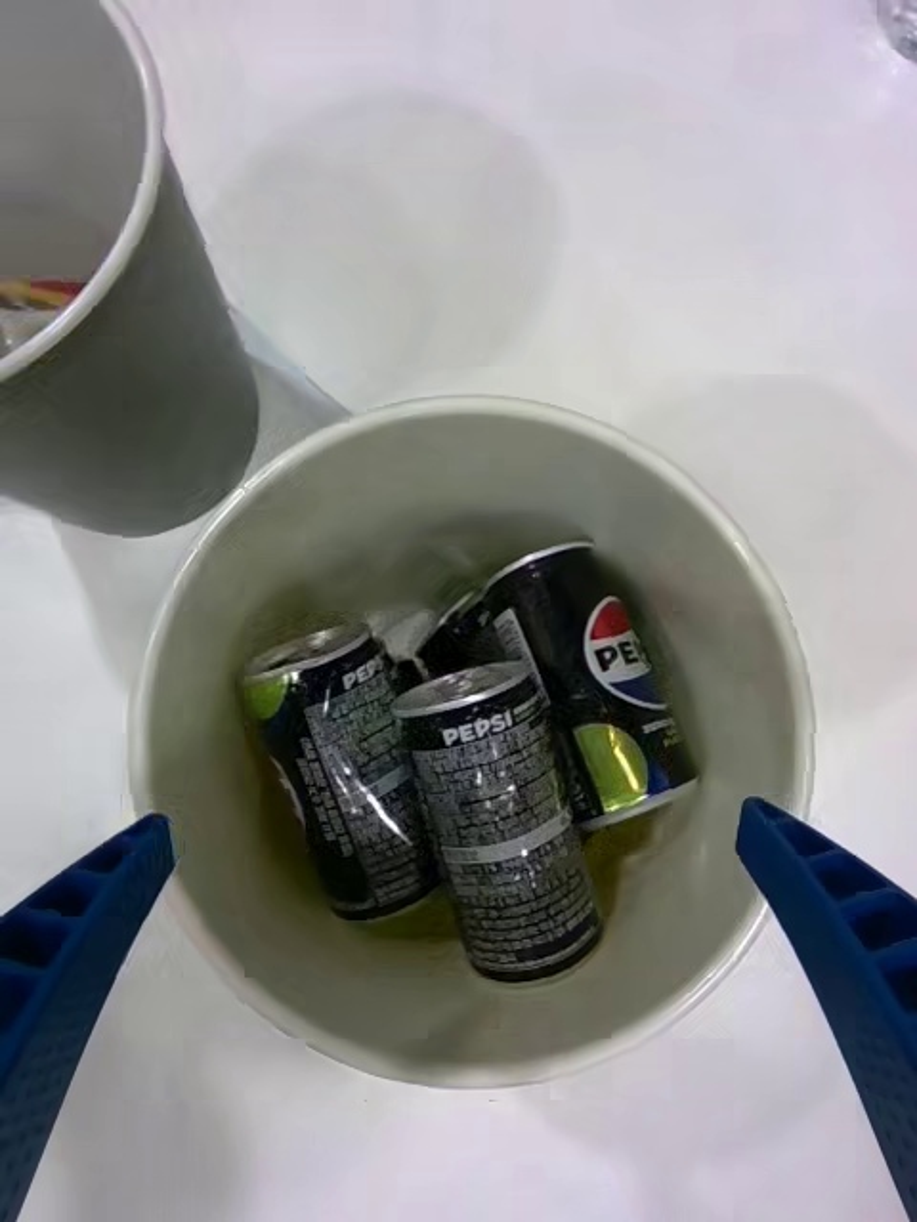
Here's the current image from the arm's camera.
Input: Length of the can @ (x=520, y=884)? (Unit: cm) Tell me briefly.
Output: 10.6 centimeters or so.
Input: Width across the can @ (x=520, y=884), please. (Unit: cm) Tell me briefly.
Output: Roughly 4.7 centimeters.
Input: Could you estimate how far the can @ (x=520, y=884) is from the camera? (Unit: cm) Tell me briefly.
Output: Maybe 25.1 centimeters.
